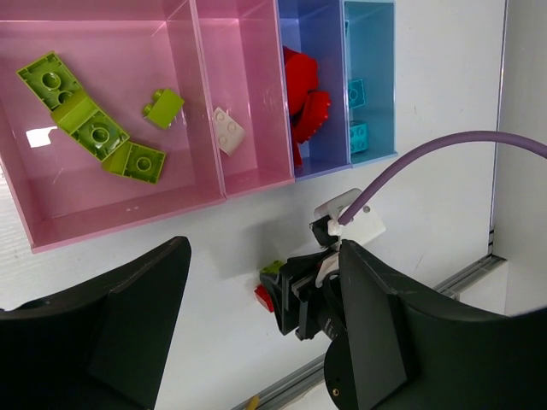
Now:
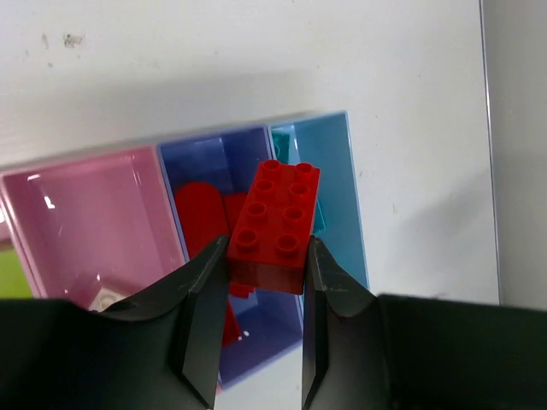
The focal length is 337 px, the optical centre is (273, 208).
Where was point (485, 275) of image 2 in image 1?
[481, 190]
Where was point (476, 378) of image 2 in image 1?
on the gripper
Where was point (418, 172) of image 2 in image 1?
[438, 84]
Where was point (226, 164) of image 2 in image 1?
[300, 40]
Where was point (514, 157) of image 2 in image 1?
[522, 91]
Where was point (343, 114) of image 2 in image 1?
[392, 4]
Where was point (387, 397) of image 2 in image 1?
on the gripper
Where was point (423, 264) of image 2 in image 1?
[432, 164]
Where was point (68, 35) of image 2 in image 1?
out of view
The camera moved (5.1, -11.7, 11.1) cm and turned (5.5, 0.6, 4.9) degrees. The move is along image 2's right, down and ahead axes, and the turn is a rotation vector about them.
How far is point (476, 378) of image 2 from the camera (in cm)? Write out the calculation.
In image 1: it moves with the camera, so can't triangulate
Depth ≈ 2.9 cm
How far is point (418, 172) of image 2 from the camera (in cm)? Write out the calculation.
In image 1: (438, 84)
Lens distortion: small
Corrected for the turn = (438, 84) rotated by (-5.5, -0.6, -4.9) degrees = (419, 107)
Disparity in y = 107 - 172 = -65 px
Pixels from centre = 107 - 208 = -101 px
Depth = (focal length × move down - pixels from centre × move ahead) / disparity = (337 × (-11.7) - (-101) × 11.1) / (-65) = (-3942.9 - (-1121.1)) / (-65) = -2821.8 / (-65) = 43.4 cm
